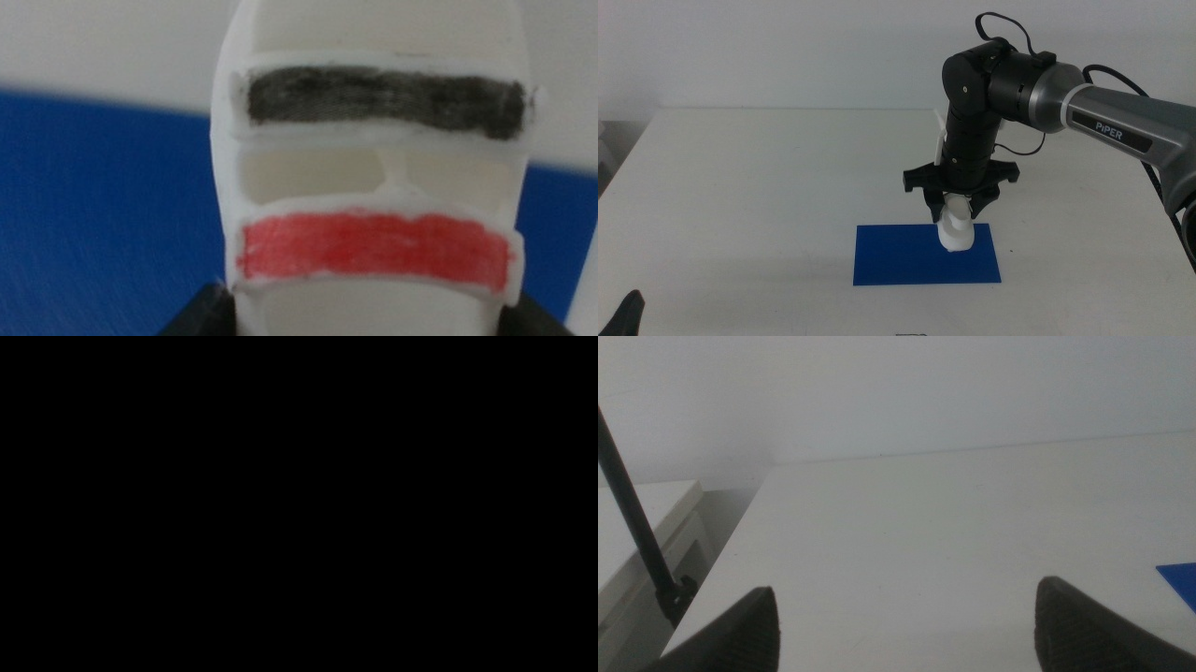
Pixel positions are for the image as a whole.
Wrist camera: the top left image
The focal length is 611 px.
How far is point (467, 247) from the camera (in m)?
0.09
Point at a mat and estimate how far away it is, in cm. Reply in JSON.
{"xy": [40, 236], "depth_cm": 16.7}
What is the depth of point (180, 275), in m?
0.17
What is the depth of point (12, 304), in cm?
17.2
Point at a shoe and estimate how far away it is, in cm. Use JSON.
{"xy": [373, 140], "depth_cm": 8.7}
